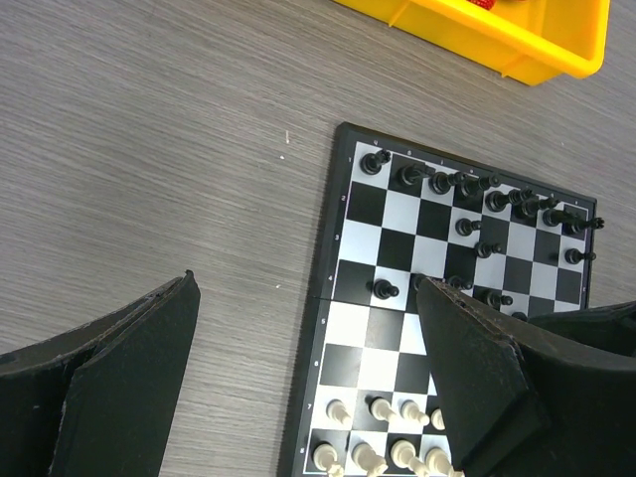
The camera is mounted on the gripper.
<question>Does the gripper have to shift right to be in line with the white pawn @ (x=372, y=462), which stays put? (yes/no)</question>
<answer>Yes</answer>
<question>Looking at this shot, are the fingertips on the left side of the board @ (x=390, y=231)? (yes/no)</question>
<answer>Yes</answer>
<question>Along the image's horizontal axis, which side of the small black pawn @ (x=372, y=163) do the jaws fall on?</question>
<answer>Left</answer>
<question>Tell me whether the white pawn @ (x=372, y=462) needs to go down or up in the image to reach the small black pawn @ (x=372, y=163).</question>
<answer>Up</answer>
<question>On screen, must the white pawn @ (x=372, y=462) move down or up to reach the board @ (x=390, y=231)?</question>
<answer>Up</answer>
